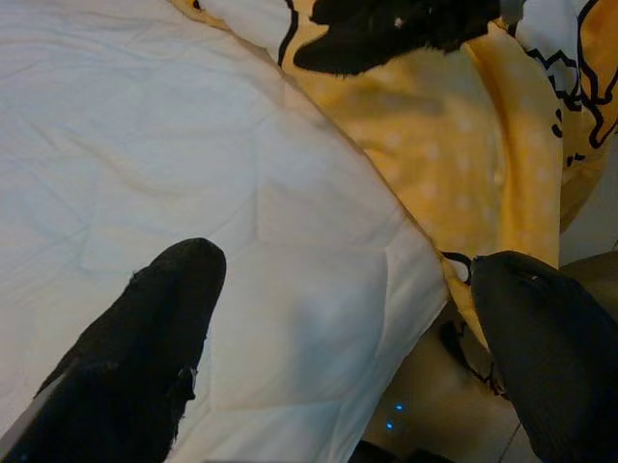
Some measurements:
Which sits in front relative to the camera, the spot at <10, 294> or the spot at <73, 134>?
the spot at <10, 294>

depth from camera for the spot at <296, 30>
roughly 31.8 centimeters

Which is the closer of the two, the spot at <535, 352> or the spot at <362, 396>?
the spot at <535, 352>

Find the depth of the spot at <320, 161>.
roughly 28.9 centimeters

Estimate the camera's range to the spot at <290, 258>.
roughly 26.3 centimeters

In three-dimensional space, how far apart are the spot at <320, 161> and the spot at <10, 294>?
roughly 22.2 centimeters

